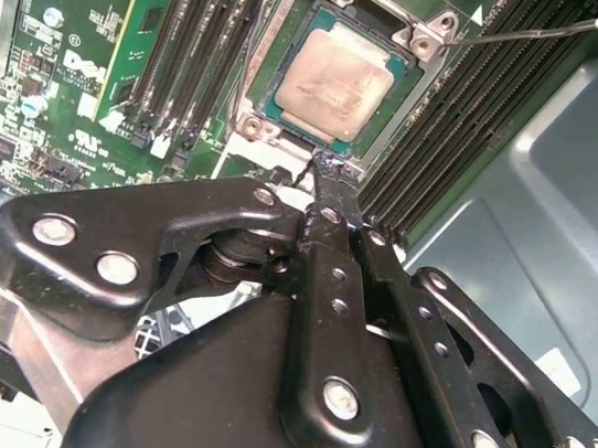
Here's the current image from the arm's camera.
Of the two, the cpu near x=332, y=84 and pixel x=108, y=203, the farther is the cpu near x=332, y=84.
From where the picture was taken, pixel x=482, y=20 is about 183 mm away.
The depth of pixel x=20, y=149 is 223 mm.
Pixel x=200, y=64 has a depth from the camera of 194 mm.
Pixel x=343, y=315 is at a depth of 81 mm.
Seen from the camera, pixel x=259, y=275 lies at a depth of 112 mm.
Pixel x=385, y=7 is at a depth of 178 mm.
